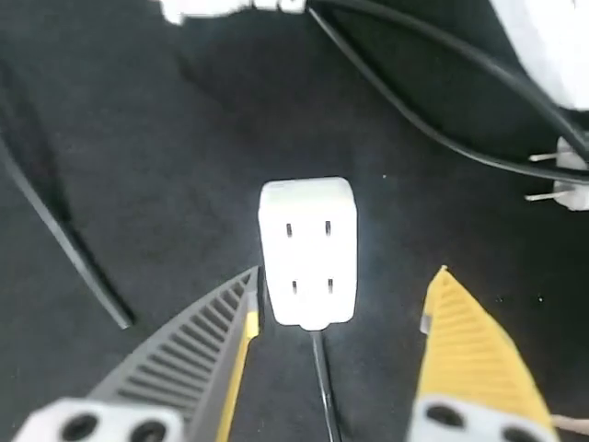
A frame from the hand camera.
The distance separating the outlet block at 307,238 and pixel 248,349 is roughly 71 mm.
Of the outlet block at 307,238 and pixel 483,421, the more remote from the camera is the outlet block at 307,238.
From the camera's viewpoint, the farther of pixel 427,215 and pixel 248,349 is pixel 248,349.
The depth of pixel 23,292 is 167 mm.
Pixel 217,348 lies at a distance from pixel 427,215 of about 88 mm.
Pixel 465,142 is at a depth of 136 mm.
